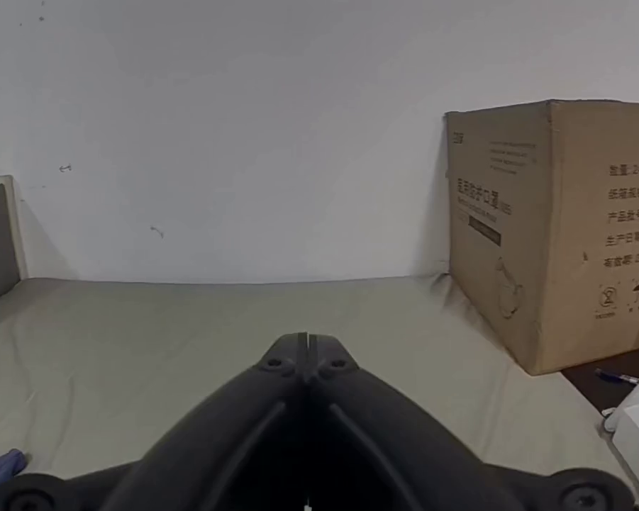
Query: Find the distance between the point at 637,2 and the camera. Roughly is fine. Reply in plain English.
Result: From the viewpoint of this photo, the point at 637,2 is 98 cm away.
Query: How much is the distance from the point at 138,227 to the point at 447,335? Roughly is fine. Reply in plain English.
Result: The vector from the point at 138,227 to the point at 447,335 has a length of 98 cm.
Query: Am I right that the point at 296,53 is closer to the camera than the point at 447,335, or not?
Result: no
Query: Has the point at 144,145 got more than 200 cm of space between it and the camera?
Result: no
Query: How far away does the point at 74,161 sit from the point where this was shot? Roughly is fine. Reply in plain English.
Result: Relative to the camera, the point at 74,161 sits at a depth of 118 cm.
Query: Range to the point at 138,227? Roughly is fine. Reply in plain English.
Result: Looking through the camera, the point at 138,227 is about 124 cm away.
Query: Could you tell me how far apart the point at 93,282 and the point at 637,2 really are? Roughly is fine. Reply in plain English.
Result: In the real scene, the point at 93,282 and the point at 637,2 are separated by 221 cm, point to point.
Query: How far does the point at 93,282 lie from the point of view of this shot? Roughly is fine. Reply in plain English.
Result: As far as I can tell, the point at 93,282 is 125 cm from the camera.
